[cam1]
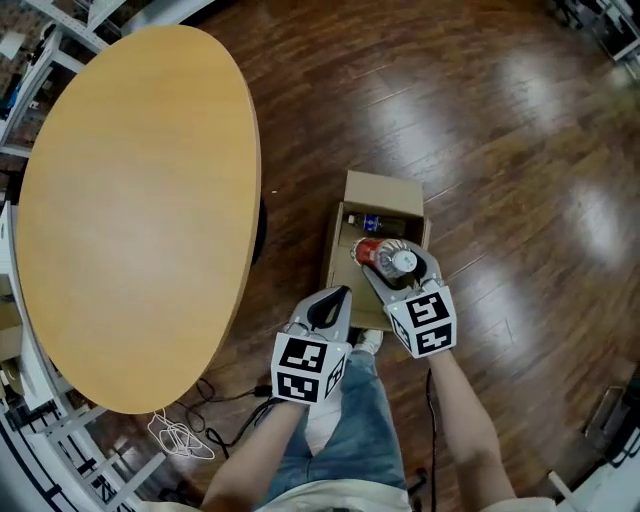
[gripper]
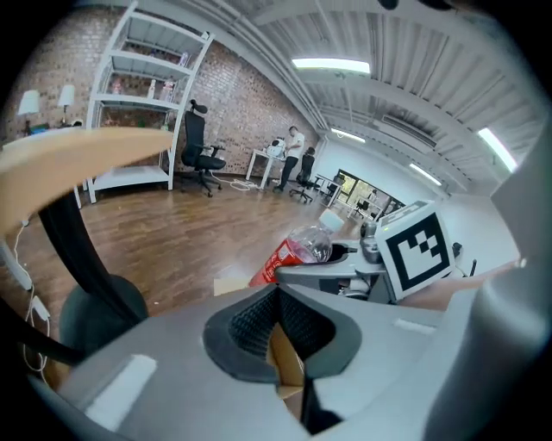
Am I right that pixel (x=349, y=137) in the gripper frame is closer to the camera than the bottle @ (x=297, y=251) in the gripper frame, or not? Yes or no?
No
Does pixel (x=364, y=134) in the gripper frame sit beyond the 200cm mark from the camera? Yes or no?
Yes
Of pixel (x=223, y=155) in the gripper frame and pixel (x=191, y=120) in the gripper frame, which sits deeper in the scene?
Pixel (x=223, y=155) in the gripper frame
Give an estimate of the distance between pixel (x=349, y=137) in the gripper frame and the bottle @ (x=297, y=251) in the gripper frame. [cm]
587cm
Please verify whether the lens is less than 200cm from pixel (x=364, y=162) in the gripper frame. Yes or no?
No
